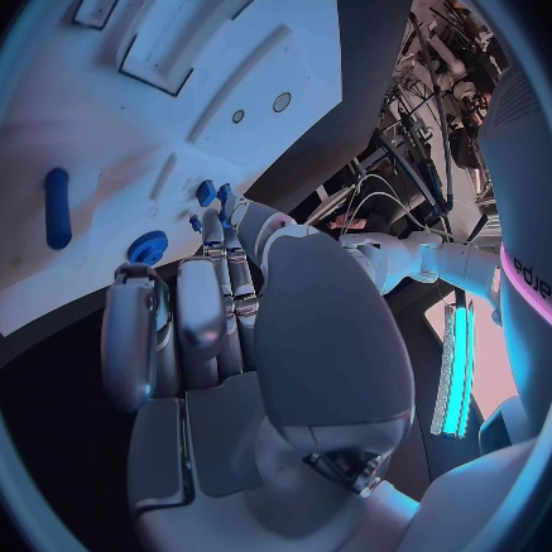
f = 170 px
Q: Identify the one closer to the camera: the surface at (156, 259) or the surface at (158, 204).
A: the surface at (158, 204)
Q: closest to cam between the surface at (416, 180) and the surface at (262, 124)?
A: the surface at (262, 124)
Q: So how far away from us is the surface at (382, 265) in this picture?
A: 28.4 cm
